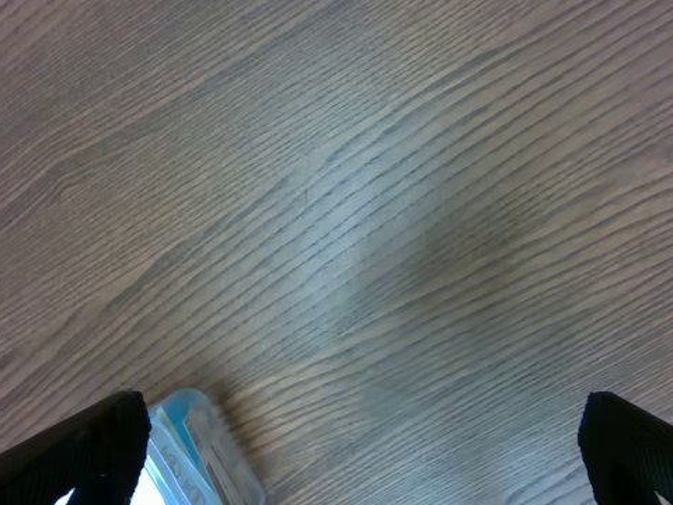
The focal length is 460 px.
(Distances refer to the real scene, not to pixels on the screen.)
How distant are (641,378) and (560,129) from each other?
0.183m

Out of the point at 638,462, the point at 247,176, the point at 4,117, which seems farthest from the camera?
the point at 4,117

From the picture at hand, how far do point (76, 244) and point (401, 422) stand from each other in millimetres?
282

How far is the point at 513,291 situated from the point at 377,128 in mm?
149

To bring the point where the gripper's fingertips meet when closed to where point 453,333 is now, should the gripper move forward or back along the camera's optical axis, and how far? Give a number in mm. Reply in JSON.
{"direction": "forward", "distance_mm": 229}

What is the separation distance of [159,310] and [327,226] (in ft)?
0.477

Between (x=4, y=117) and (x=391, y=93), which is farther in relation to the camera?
(x=4, y=117)

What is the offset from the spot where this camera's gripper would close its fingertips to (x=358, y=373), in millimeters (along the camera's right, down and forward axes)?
(12, 55, 241)

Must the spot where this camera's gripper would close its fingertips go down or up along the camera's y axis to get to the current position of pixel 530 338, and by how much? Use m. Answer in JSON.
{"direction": "down", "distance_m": 0.027}

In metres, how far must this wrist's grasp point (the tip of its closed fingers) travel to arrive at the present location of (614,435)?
0.049

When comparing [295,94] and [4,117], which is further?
[4,117]

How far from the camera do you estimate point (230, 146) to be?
334 mm

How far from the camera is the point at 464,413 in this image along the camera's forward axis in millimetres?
328

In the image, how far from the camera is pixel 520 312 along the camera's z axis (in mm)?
316

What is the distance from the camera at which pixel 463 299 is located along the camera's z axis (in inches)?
12.62

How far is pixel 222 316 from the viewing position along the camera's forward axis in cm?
34.7

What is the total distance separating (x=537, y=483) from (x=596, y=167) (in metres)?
0.230

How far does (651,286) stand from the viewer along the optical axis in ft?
0.991

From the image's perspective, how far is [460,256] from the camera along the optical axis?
1.044 ft

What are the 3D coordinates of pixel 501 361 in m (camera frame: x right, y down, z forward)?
(0.118, 0.078, 0.321)

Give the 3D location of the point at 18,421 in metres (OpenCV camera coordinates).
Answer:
(-0.257, 0.137, 0.379)

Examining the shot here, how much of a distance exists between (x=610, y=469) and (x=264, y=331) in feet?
0.926

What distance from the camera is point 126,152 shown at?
0.346 m

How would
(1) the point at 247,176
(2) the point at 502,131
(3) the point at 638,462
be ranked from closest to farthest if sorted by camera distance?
(3) the point at 638,462 → (2) the point at 502,131 → (1) the point at 247,176

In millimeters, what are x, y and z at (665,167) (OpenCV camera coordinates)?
(222, -57, 294)

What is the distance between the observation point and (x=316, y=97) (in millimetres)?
322

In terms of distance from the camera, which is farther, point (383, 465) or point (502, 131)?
point (383, 465)
